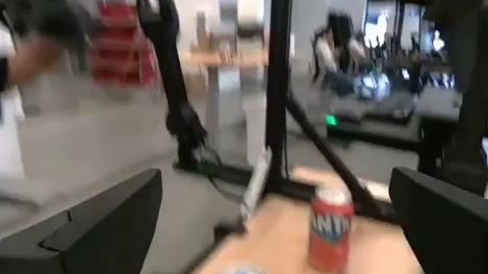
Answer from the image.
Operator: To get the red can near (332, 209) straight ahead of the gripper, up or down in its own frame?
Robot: The gripper should go down.
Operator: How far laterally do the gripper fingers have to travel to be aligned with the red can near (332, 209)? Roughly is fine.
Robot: About 11 cm right.
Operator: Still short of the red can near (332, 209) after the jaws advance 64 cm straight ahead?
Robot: nope
